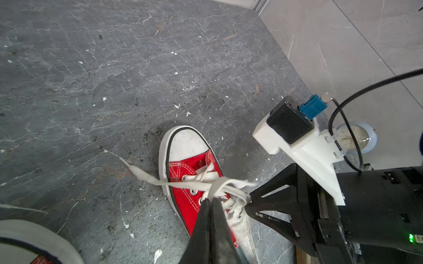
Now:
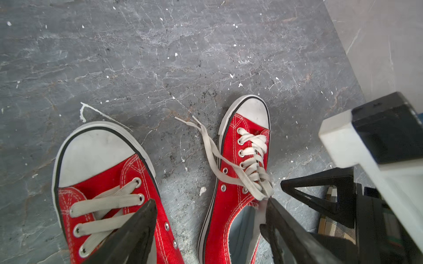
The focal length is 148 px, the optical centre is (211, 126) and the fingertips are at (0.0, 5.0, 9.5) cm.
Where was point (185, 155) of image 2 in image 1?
[129, 218]
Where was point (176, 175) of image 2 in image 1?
[119, 250]
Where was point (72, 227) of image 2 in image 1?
out of view
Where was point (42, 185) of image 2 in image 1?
out of view
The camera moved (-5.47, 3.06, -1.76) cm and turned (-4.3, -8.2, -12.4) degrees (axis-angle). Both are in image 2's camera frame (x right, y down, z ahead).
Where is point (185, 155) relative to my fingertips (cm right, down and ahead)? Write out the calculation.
Match in image 1: (129, 218)
Lens distortion: small
Without the rotation = (129, 218) rotated by (4.3, 8.2, 12.4) degrees = (143, 182)
Shift in x = 143 − 185 = -42 px
Pixels from centre = 143 − 211 = -68 px
Depth = (focal length × move right − pixels from centre × move ahead) ÷ shift = (148 × (-5.47) − (-68) × (-1.76)) ÷ (-42) = (-809.56 − 119.68) ÷ (-42) = -929.24 ÷ (-42) = 22.1 cm
Right of the camera ≈ -3.8 cm
Down from the camera ≈ 4.1 cm
From the fingertips = (right, down, depth) − fingertips = (-3.8, 4.1, 22.1) − (0.0, 5.0, 9.5) = (-3.8, -0.9, 12.6) cm
Would the fingertips close on that exact spot? no
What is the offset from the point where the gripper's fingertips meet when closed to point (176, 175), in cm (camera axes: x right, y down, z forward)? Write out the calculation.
Match in image 1: (119, 250)
Lens distortion: small
Without the rotation = (119, 250) rotated by (4.3, 8.2, 12.4) degrees = (130, 206)
Shift in x = 130 − 176 = -46 px
Pixels from centre = 130 − 211 = -81 px
Depth = (focal length × move right − pixels from centre × move ahead) ÷ shift = (148 × (-5.47) − (-81) × (-1.76)) ÷ (-46) = (-809.56 − 142.56) ÷ (-46) = -952.12 ÷ (-46) = 20.7 cm
Right of the camera ≈ -4.9 cm
Down from the camera ≈ 6.5 cm
From the fingertips = (right, down, depth) − fingertips = (-4.9, 6.5, 20.7) − (0.0, 5.0, 9.5) = (-4.9, 1.5, 11.2) cm
Would the fingertips close on that exact spot? no
